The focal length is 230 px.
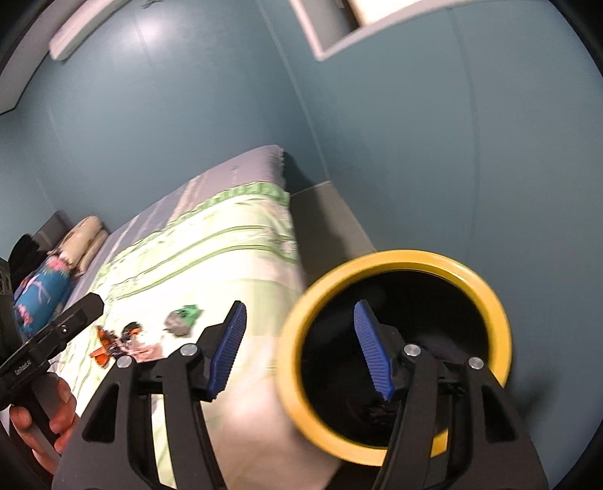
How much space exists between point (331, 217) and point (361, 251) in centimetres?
38.0

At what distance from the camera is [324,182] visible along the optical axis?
1758mm

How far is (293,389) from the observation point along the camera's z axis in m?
0.211

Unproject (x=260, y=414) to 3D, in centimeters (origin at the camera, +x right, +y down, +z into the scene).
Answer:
(-4.8, 20.5, 22.2)

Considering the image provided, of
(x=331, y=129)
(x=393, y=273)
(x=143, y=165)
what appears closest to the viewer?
(x=393, y=273)

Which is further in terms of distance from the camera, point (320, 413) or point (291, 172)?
point (291, 172)

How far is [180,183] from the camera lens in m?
1.605

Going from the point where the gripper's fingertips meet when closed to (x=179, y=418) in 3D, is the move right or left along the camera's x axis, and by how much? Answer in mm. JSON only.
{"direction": "left", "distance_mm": 34}

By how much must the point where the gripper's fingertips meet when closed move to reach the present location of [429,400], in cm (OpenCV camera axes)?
(3.7, 1.0, -8.0)

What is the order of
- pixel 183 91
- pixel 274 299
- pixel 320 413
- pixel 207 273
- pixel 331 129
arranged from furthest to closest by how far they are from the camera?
pixel 183 91 → pixel 331 129 → pixel 207 273 → pixel 274 299 → pixel 320 413

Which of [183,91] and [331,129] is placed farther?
[183,91]

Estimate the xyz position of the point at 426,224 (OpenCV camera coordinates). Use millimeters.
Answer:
(268, -44, 443)

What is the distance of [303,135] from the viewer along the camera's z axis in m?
1.530

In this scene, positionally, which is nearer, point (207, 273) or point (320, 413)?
point (320, 413)

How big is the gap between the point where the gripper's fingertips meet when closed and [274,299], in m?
0.267

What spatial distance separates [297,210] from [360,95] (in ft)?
3.693

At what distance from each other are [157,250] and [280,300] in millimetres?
550

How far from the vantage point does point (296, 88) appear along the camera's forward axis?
1311 mm

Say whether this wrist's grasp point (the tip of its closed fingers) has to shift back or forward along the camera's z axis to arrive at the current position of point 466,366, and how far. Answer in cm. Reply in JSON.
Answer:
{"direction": "back", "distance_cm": 6.9}

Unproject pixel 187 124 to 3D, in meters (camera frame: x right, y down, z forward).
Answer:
(-0.812, -0.861, 1.350)

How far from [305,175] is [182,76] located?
121.5 centimetres

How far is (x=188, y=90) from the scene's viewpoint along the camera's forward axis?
3.947 ft

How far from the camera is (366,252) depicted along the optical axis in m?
1.067

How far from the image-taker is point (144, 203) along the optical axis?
163.2 centimetres

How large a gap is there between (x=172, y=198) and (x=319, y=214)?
1.021 m

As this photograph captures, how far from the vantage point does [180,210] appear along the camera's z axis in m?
1.084

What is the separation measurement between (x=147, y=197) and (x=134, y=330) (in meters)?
1.639
